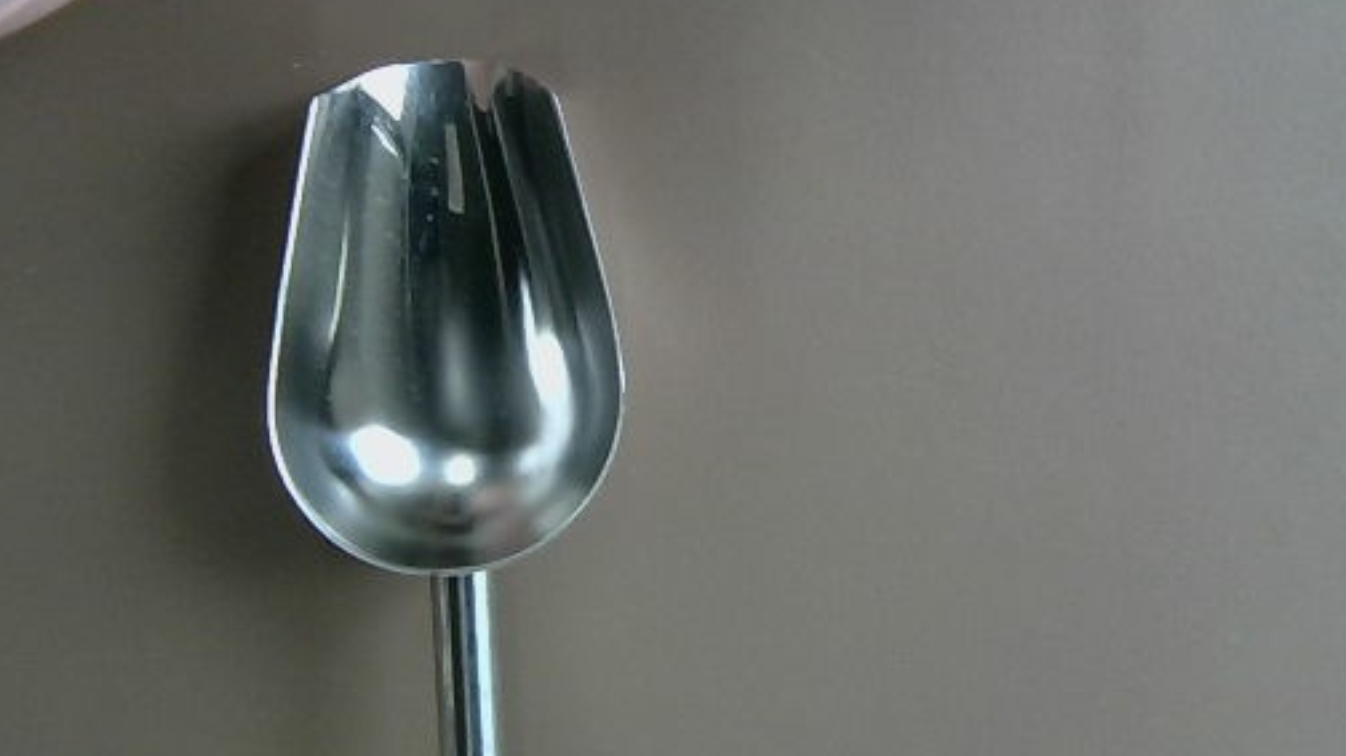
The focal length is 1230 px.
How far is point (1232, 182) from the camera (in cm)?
39.8
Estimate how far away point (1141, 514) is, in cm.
41.0
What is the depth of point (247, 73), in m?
0.369
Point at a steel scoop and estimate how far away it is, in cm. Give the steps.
Location: (450, 369)
Endpoints: (284, 482), (599, 482)
Size in the image = 599 - 284 = 315 px
Real size: about 8.6 cm
Depth = focal length * real size / size in the image = 1230 * 8.6 / 315 = 33.6 cm
